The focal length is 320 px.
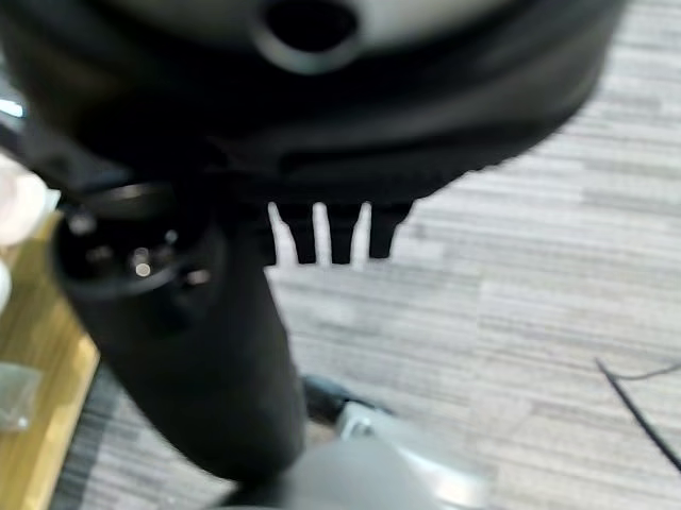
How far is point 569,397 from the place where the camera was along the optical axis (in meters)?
0.480

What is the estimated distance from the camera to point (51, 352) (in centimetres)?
49.9

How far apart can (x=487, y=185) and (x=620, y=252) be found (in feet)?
0.775

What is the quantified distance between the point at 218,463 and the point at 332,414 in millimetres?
423

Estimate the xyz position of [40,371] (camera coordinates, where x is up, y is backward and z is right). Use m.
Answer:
(-0.166, -0.492, -0.464)

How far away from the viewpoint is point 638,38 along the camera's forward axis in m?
0.626

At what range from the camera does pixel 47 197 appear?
371 millimetres

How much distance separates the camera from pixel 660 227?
52.6cm

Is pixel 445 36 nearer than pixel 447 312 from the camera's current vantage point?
Yes

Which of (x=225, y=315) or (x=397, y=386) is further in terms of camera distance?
(x=397, y=386)

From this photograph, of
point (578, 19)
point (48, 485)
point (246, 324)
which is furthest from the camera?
point (48, 485)

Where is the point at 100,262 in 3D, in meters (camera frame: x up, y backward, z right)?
(0.000, -0.071, -0.053)

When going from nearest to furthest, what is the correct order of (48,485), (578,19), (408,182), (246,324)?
(578,19), (408,182), (246,324), (48,485)

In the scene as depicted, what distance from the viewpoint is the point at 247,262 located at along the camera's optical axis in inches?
3.40

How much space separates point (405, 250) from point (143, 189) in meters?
0.539

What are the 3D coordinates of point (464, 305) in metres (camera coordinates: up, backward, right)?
(-0.069, -0.539, 0.208)

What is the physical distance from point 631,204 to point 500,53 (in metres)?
0.690

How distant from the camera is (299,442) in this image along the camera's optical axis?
13.5cm

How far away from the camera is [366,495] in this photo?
128 millimetres

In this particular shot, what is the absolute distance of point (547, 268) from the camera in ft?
1.757

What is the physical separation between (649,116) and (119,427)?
1.109 m

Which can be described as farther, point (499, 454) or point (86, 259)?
point (499, 454)

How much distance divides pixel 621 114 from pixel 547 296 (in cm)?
38.4
